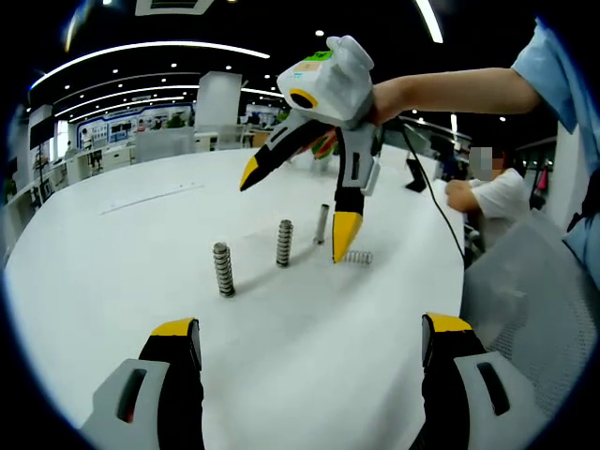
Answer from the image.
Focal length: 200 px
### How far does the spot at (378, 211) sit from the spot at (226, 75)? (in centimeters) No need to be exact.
Close to 571cm.

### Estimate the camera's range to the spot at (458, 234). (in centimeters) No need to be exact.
Close to 41cm.

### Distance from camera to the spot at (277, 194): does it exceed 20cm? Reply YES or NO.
YES

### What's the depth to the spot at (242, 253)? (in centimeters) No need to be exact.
25cm or so.

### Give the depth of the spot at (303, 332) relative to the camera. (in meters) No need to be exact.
Roughly 0.16m from the viewpoint.

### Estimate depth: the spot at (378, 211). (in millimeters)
455mm or so.

